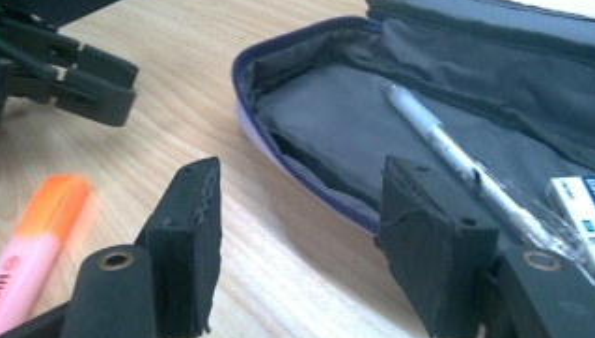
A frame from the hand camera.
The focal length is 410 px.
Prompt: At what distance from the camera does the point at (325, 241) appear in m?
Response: Its depth is about 0.189 metres.

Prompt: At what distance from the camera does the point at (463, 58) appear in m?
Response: Its depth is about 0.243 metres.

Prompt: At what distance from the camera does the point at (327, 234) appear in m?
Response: Its depth is about 0.192 metres.

